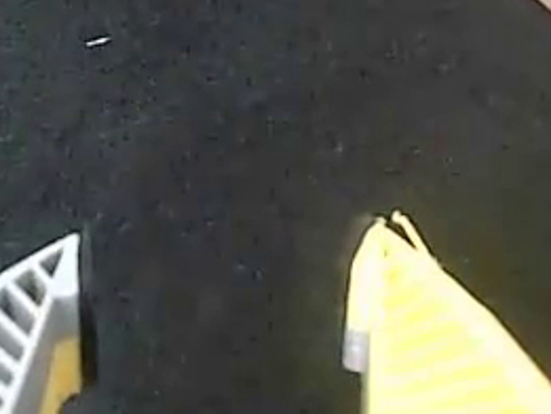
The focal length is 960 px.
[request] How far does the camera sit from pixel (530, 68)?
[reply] Estimated at 0.192 meters.
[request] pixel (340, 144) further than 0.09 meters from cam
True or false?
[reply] True.
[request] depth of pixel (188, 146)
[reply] About 0.180 meters from the camera.
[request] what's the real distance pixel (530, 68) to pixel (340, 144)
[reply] That's roughly 0.040 meters.
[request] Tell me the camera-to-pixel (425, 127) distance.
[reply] It's 0.186 meters away.
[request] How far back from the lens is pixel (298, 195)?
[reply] The depth is 0.180 meters.
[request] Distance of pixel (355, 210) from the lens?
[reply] I'd say 0.181 meters.
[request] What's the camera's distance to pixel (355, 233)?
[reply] It's roughly 0.180 meters from the lens.
